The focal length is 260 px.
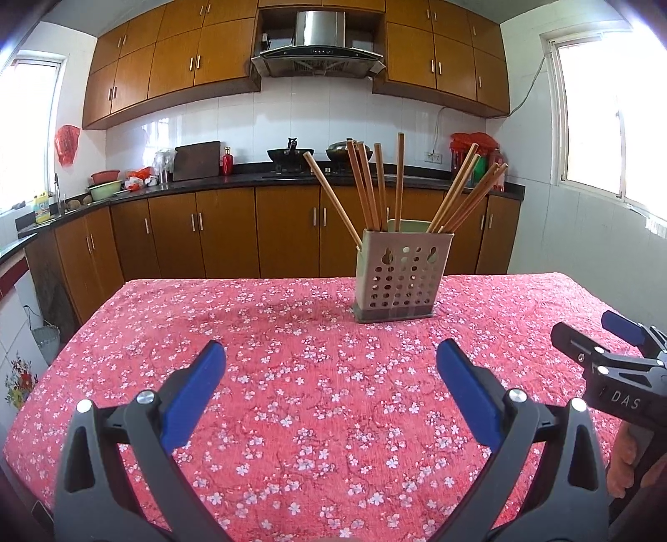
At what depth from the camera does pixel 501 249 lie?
1.715m

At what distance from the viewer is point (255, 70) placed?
52.83 inches

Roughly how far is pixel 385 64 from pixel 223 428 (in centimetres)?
201.4

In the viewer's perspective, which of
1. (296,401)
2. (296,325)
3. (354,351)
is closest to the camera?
(296,401)

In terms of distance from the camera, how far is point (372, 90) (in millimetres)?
1678

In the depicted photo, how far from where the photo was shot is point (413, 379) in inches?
10.72

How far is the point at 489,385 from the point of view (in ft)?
0.237

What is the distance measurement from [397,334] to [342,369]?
106 mm

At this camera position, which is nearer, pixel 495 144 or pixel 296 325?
pixel 296 325

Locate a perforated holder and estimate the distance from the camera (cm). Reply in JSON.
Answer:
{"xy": [398, 277], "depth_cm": 36.2}

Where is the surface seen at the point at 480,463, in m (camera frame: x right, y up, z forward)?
(0.140, -0.180, 0.159)

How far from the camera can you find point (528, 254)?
5.063 feet

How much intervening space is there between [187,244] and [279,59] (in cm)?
138.0

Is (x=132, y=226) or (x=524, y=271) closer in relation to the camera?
(x=132, y=226)

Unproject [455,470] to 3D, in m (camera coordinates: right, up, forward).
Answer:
(0.112, -0.179, 0.160)

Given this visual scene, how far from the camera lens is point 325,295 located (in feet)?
1.465

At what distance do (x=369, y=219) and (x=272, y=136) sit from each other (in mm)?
1857

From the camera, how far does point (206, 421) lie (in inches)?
7.98
